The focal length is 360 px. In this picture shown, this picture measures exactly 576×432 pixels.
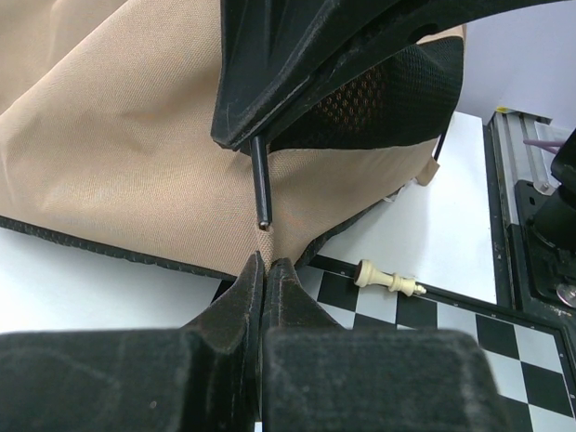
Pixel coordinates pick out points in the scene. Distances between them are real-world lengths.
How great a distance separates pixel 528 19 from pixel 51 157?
0.658 meters

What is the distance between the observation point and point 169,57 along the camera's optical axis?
17.3 centimetres

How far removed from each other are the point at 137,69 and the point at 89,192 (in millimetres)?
76

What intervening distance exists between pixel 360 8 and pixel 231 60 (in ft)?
0.187

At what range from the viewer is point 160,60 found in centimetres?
17.4

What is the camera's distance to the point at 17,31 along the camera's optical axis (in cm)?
27.0

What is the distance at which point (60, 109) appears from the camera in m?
0.195

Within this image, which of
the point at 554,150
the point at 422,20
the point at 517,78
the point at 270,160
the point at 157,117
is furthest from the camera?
the point at 517,78

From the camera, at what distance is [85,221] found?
8.26 inches

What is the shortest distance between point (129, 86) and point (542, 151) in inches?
24.22

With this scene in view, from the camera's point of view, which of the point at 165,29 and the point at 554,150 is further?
the point at 554,150

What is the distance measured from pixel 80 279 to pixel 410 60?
328 mm

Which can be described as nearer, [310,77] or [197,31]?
[310,77]

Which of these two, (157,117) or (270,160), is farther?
(157,117)

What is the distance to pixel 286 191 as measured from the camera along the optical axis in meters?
0.167

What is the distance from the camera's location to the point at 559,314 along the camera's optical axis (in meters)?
0.357

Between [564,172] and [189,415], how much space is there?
1.445 feet

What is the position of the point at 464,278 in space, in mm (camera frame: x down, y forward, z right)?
(65, 378, 186)

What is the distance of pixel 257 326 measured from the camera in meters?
0.083

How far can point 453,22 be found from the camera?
0.360ft

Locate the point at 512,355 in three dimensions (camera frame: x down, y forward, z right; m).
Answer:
(0.120, 0.306, 0.193)

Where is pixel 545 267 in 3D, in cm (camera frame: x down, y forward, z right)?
(5.6, 39.0, 28.2)

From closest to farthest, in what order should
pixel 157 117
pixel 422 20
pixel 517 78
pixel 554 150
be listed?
pixel 422 20 → pixel 157 117 → pixel 554 150 → pixel 517 78
